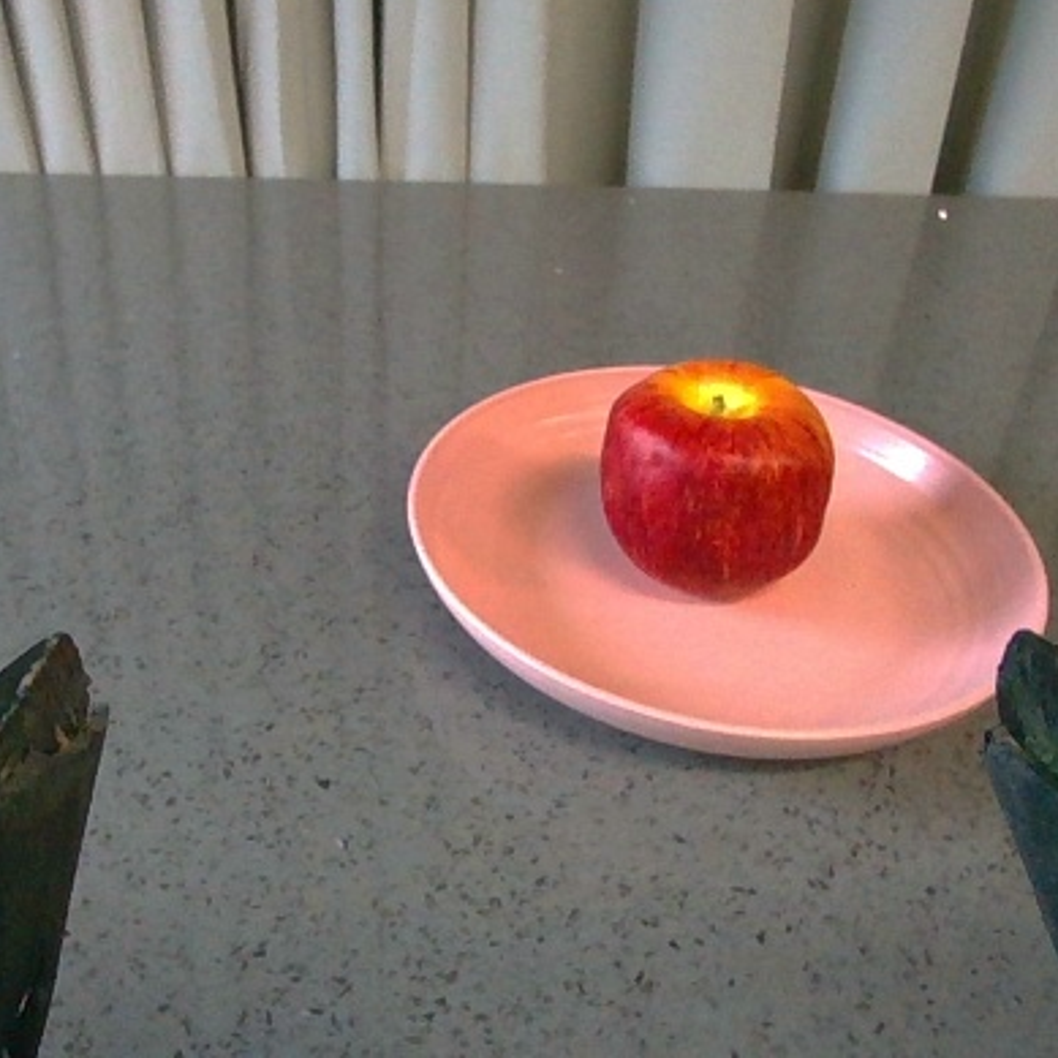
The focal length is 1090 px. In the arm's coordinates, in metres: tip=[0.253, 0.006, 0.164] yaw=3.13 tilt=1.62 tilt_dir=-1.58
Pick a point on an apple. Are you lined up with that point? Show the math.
Apple: at (716, 477)
Spot straight below the gripper: below the picture
Offset right in the picture ≈ 0.077 m
Offset up in the picture ≈ 0.188 m
Picture right, in the arm's axes = (cos(yaw), sin(yaw)) = (cos(3.13), sin(3.13)) = (-1.000, 0.012)
Picture up, in the arm's axes = (-sin(yaw), cos(yaw)) = (-0.012, -1.000)
Move = offset right × picture right + offset up × picture up = 0.077 × (-1.000, 0.012) + 0.188 × (-0.012, -1.000) = (-0.079, -0.187) m
Target = tip + move = (0.253, 0.006) + (-0.079, -0.187) = (0.174, -0.181) m
Distance to move = √((-0.079)² + (-0.187)²) = 0.203 m
Lined up (within 0.02 m)? 0.203 ≥ 0.02, so no
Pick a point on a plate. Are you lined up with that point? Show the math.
Plate: at (866, 654)
Spot straight below the gripper: below the picture
Offset right in the picture ≈ 0.128 m
Offset up in the picture ≈ 0.176 m
Picture right, in the arm's axes = (cos(yaw), sin(yaw)) = (cos(3.13), sin(3.13)) = (-1.000, 0.012)
Picture up, in the arm's axes = (-sin(yaw), cos(yaw)) = (-0.012, -1.000)
Move = offset right × picture right + offset up × picture up = 0.128 × (-1.000, 0.012) + 0.176 × (-0.012, -1.000) = (-0.130, -0.174) m
Target = tip + move = (0.253, 0.006) + (-0.130, -0.174) = (0.123, -0.168) m
Distance to move = √((-0.130)² + (-0.174)²) = 0.217 m
Lined up (within 0.02 m)? 0.217 ≥ 0.02, so no
